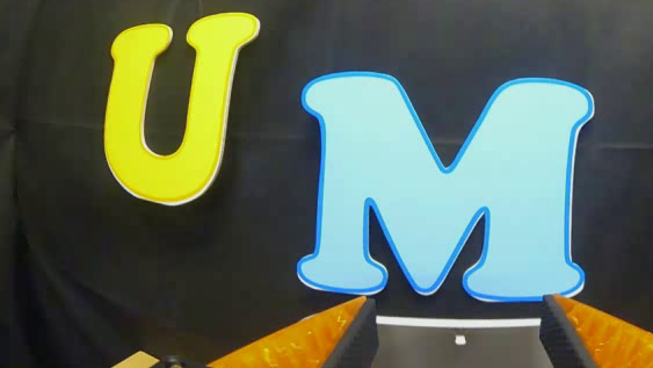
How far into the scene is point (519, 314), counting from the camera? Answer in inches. 14.9 inches.
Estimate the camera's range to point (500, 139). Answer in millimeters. 349 millimeters.
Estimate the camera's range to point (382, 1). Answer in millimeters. 389 millimeters.
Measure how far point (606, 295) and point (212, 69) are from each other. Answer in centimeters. 61.4 centimeters.
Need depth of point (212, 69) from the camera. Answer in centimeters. 46.8 centimeters.
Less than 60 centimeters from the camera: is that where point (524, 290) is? Yes.
